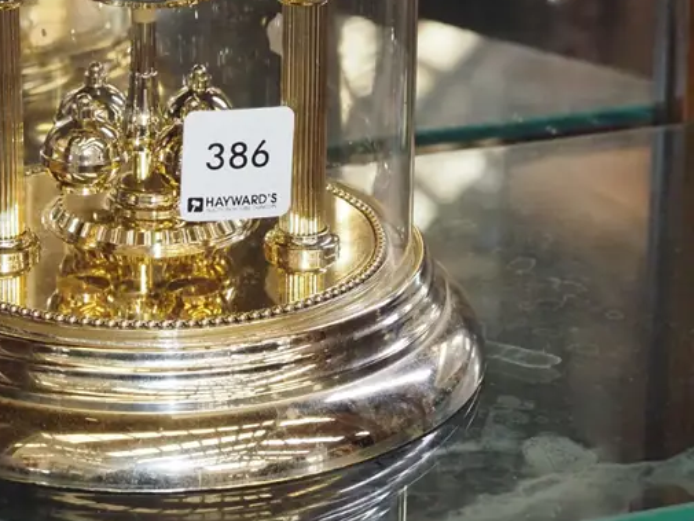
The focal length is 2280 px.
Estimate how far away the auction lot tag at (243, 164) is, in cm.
48.8
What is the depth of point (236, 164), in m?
0.487
